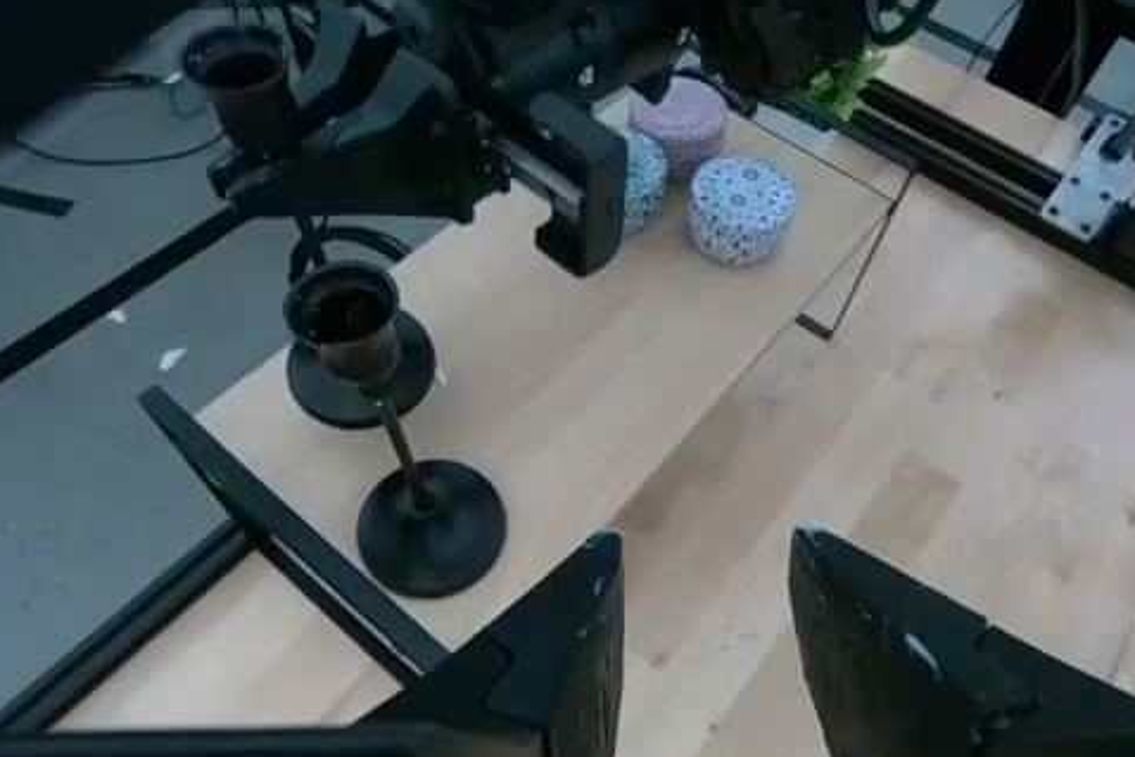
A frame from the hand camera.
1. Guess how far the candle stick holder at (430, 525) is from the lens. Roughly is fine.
347 mm
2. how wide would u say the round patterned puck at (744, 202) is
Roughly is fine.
60 mm
